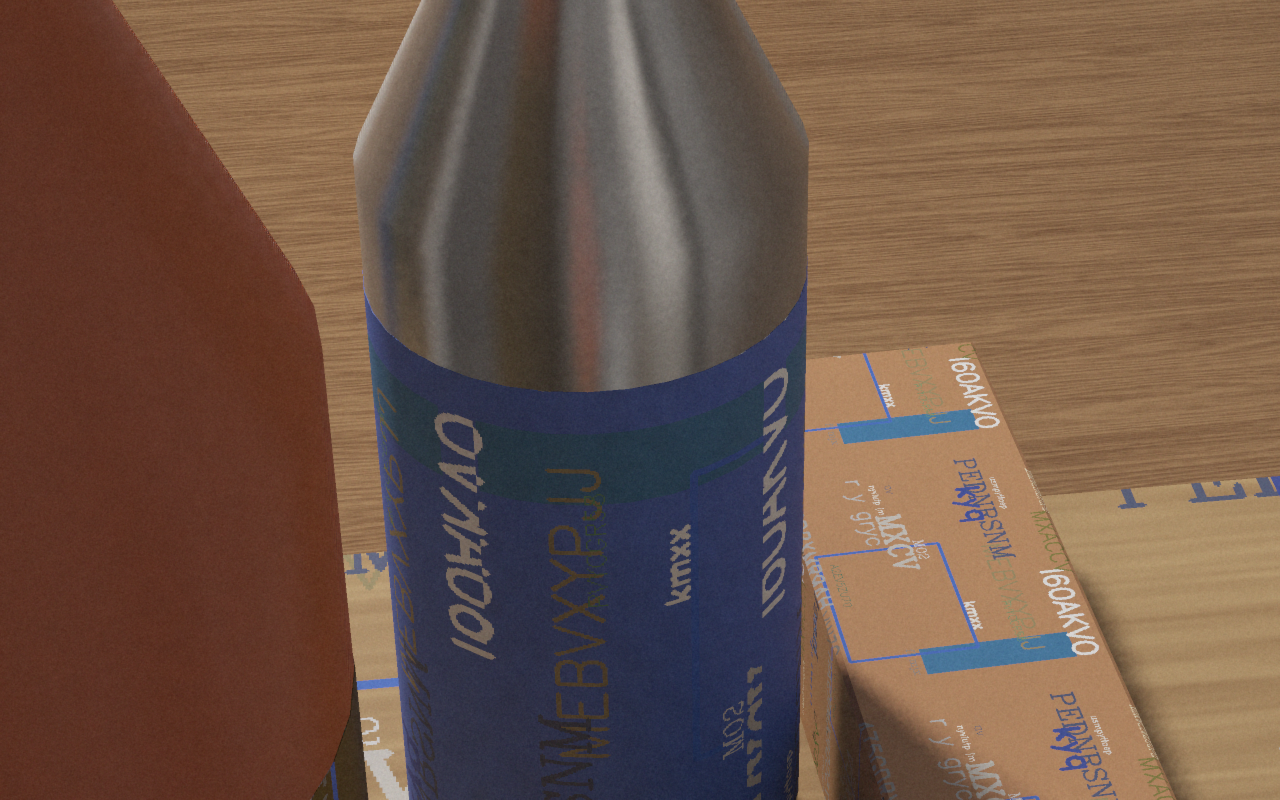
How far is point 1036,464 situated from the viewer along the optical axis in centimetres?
173.4

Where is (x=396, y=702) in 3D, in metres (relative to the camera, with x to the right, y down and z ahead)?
(-0.041, 0.051, 0.493)

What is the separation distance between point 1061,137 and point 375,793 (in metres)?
1.621

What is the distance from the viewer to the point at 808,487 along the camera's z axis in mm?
480

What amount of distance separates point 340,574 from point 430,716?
0.166 m

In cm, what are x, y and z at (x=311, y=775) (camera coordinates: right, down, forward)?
(-2.9, 3.3, 25.7)

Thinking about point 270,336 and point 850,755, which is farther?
point 850,755

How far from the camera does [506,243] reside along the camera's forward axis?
36.6 centimetres

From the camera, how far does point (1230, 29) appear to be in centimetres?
216.3

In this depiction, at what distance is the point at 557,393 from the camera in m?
0.376

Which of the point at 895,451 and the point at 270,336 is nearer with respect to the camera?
the point at 270,336

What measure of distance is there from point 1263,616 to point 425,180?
20.3 centimetres

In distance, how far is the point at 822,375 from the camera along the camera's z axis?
50.6cm

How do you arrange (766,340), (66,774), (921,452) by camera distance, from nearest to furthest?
(66,774) < (766,340) < (921,452)

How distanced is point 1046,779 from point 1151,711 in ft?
0.230

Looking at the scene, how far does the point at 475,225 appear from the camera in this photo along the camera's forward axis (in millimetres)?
367

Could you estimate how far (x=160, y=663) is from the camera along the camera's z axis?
23.1 cm

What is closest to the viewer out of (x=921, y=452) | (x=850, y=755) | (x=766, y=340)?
(x=766, y=340)

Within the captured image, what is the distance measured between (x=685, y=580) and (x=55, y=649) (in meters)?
0.182

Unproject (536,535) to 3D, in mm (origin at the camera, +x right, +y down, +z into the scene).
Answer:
(-14, 18, 391)

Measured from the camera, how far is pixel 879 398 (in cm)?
50.0

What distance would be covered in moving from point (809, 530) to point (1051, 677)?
50 millimetres
